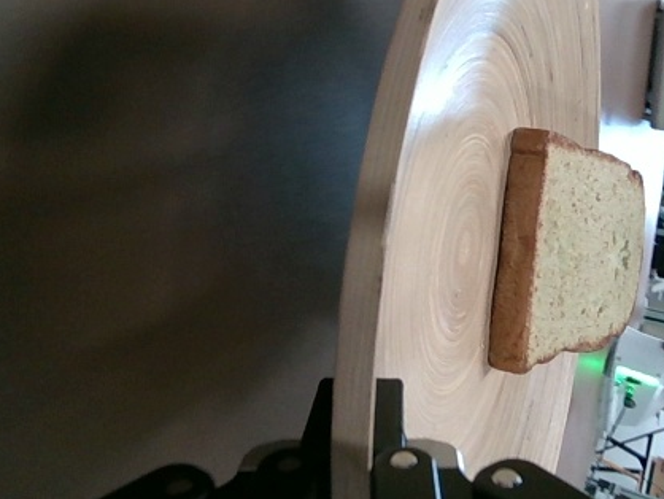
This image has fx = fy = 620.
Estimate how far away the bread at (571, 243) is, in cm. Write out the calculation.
Actual span ~ 9.9 cm
Edges: (559, 353), (582, 148)
Span in the image = sqrt((582 - 559)**2 + (353 - 148)**2) = 206 px
Depth = focal length * actual span / span in the image = 620 * 9.9 / 206 = 29.8 cm
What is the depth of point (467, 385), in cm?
25.0
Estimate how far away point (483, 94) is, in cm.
24.1
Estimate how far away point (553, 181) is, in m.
0.275
